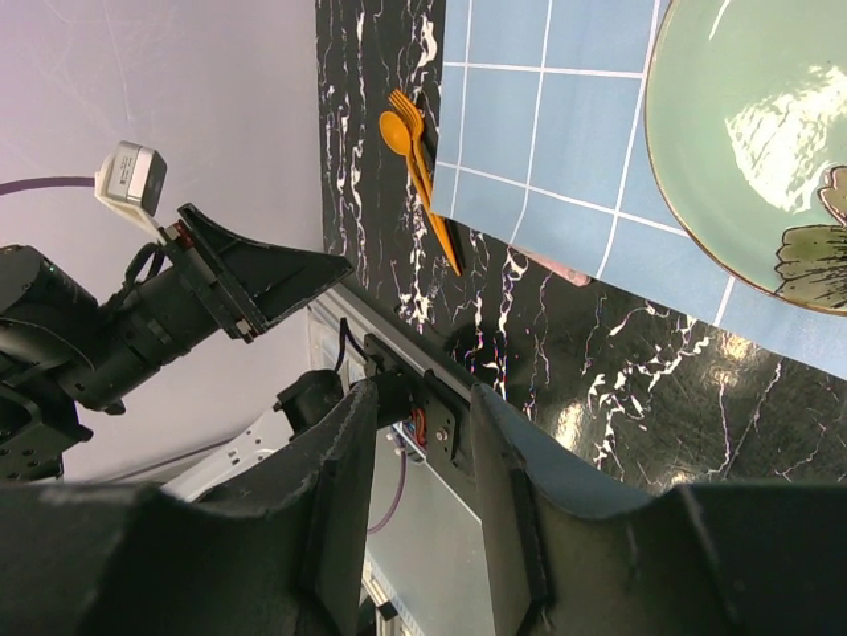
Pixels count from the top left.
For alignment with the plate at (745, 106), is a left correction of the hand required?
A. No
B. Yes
A

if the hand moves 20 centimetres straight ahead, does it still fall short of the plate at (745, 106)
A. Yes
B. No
B

